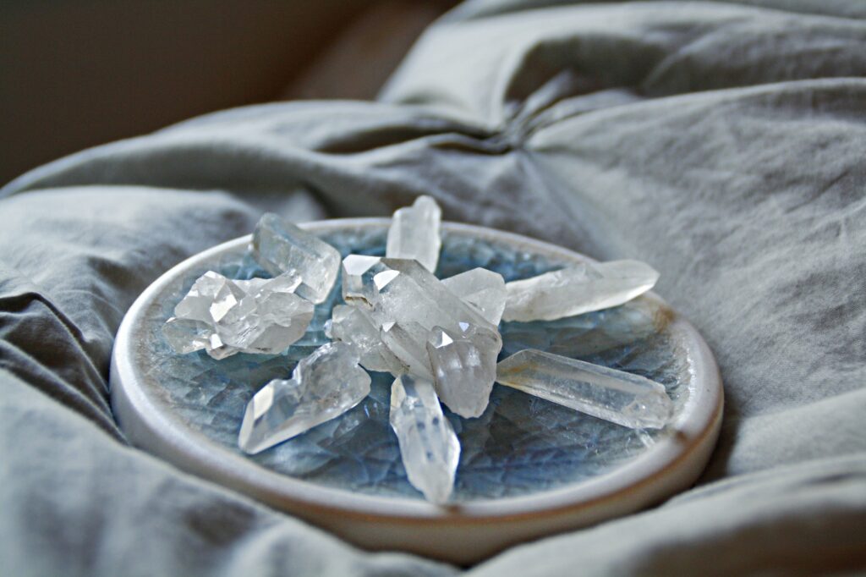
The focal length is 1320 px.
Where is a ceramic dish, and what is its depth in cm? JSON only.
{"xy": [362, 448], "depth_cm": 30.9}
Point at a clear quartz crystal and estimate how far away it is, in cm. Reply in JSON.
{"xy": [588, 387], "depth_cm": 32.8}
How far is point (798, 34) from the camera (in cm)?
44.8
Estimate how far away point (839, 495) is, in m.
0.26
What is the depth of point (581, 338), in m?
0.37
